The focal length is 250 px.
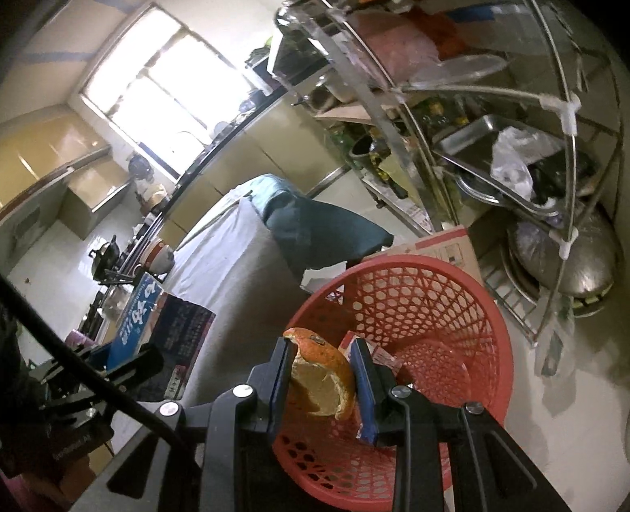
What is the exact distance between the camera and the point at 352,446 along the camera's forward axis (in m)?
0.21

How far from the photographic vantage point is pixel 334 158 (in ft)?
5.49

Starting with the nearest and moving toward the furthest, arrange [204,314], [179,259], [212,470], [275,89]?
[212,470] < [204,314] < [179,259] < [275,89]

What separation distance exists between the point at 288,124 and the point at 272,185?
122.2 centimetres

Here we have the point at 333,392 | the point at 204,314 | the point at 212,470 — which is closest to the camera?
the point at 212,470

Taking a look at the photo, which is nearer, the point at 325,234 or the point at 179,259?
the point at 325,234

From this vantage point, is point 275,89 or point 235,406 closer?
point 235,406

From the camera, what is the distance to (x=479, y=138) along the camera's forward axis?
0.40 m

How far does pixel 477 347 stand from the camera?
7.48 inches

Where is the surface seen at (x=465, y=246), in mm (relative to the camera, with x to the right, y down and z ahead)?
(239, -20, 346)

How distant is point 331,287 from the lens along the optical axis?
28.1 cm

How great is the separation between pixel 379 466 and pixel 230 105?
2.40 m

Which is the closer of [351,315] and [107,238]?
[351,315]

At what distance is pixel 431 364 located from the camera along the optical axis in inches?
10.66

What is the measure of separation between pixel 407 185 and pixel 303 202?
351mm

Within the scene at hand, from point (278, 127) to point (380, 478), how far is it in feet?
5.67

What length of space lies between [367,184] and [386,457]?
108.3cm

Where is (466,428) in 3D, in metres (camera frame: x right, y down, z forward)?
(0.047, 0.052, 0.052)

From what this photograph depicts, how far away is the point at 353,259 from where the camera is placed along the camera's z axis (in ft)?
1.58

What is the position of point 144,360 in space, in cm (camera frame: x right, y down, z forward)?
(-11.3, 6.5, 12.4)

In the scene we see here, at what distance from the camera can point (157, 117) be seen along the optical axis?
5.590 ft

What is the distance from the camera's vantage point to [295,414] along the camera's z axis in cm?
23.2

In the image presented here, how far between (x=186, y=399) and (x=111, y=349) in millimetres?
143
